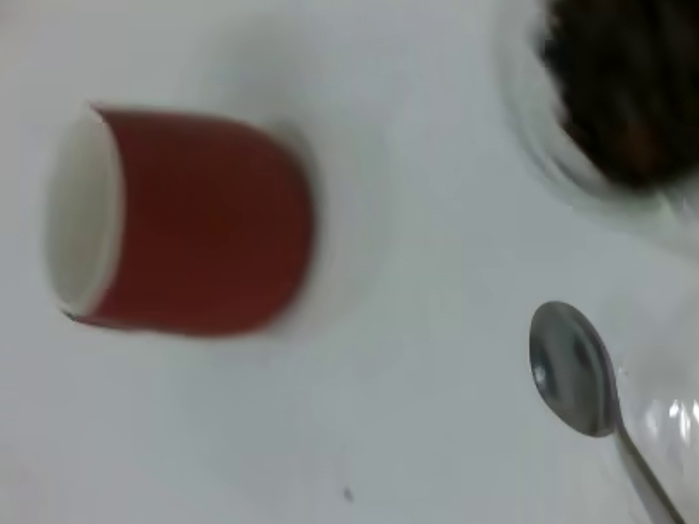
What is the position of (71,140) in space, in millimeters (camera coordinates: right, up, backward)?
(-111, 48, -427)

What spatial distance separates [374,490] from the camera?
0.392m

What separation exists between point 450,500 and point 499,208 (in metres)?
0.102

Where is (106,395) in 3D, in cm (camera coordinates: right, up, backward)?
(-13.6, -7.5, -58.5)

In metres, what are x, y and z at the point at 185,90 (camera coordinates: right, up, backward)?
(-0.082, 0.085, -0.533)

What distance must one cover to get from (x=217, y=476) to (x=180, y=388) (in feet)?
0.182

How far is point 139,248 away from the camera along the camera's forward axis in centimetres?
38.4

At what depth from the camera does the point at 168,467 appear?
52.1cm

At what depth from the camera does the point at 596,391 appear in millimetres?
198

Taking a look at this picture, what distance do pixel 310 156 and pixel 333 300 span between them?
6.2 cm

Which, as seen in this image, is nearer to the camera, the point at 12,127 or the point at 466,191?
the point at 466,191

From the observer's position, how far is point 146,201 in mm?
383

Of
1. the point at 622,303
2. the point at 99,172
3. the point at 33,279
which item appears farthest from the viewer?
the point at 33,279

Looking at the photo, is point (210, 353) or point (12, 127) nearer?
point (210, 353)

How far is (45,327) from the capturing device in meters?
0.663

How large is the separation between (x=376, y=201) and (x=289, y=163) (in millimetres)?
53

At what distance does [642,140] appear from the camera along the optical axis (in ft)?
0.728

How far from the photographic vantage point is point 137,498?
1.786 feet

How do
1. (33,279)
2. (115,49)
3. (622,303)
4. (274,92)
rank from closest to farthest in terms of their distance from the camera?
1. (622,303)
2. (274,92)
3. (115,49)
4. (33,279)

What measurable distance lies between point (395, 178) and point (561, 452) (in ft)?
0.410

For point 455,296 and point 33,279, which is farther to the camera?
point 33,279

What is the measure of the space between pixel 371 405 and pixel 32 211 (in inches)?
14.91

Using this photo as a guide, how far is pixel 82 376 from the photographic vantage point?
0.613m
